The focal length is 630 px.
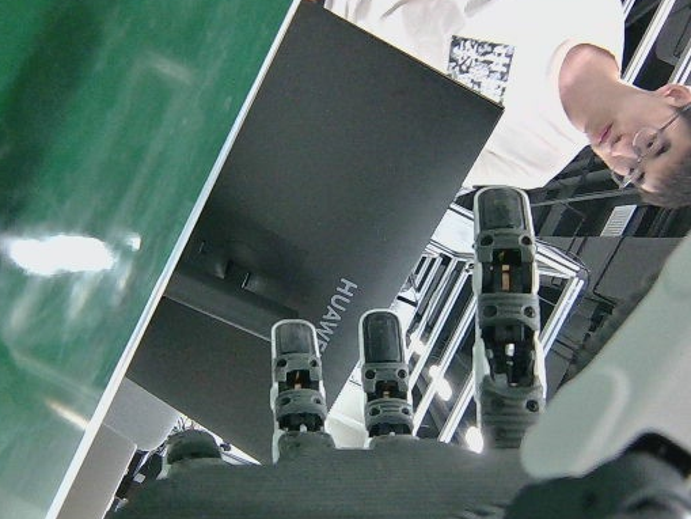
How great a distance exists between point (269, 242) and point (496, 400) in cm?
47.8

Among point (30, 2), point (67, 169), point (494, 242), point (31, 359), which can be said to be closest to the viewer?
point (30, 2)

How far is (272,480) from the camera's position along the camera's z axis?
86mm

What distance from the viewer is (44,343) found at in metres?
0.168

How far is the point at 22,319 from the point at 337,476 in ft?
0.326

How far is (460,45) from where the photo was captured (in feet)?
3.842

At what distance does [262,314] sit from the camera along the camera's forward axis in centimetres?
59.1

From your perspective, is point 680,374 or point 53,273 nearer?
point 680,374

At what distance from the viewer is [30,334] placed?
0.158 m

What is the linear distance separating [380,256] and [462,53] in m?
0.706

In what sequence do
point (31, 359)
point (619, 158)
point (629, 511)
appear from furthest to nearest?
point (619, 158)
point (31, 359)
point (629, 511)

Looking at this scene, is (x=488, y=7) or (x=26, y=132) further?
(x=488, y=7)

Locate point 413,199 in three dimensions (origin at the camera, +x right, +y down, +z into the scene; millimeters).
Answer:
(62, -55, 576)

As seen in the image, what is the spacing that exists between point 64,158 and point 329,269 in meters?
0.495

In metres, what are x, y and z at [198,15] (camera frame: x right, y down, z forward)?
(-0.038, -0.064, 0.168)

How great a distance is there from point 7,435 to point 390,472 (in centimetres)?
13.3

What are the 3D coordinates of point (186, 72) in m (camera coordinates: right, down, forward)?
(-0.044, -0.052, 0.177)

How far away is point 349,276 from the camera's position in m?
0.624

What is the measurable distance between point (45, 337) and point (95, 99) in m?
0.069

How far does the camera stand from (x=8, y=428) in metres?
0.172

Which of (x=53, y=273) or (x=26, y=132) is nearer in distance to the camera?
(x=26, y=132)

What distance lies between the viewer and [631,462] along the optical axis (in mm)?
68

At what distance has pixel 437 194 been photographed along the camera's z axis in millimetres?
569
